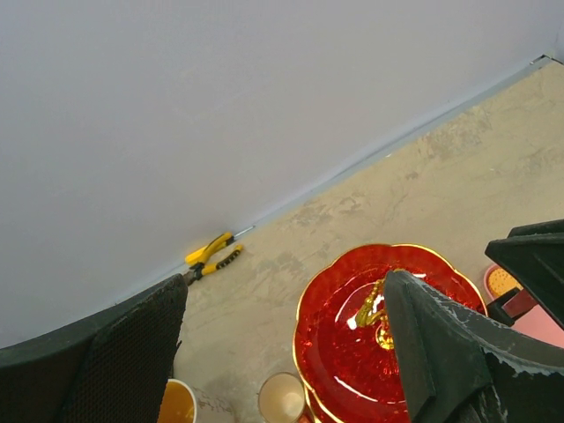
<question>Which of the surface at (144, 206) and the surface at (384, 257) is at the greater distance from the camera?</question>
<answer>The surface at (144, 206).</answer>
<question>how far away is the surface at (93, 208) from the surface at (551, 275)</question>
<answer>58.5 centimetres.</answer>
<question>Find the distance between the surface at (452, 22) and the camera.</question>
<answer>62.3 centimetres.</answer>
